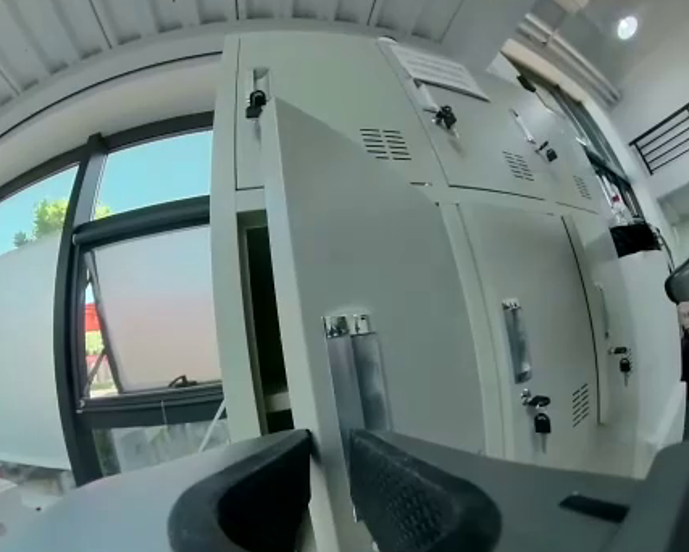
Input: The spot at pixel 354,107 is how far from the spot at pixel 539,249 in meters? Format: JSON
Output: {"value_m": 0.382}
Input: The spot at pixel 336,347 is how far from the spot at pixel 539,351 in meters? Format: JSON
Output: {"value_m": 0.358}
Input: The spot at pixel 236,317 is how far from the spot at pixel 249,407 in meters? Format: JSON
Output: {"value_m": 0.092}
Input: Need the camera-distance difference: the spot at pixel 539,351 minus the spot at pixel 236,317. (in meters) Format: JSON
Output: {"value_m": 0.073}
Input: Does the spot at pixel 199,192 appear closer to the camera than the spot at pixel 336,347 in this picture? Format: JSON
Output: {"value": false}
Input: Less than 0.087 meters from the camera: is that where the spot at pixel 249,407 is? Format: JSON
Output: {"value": false}
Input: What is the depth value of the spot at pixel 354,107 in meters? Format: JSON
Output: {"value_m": 0.361}
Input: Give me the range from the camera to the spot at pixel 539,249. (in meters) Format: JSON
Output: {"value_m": 0.364}
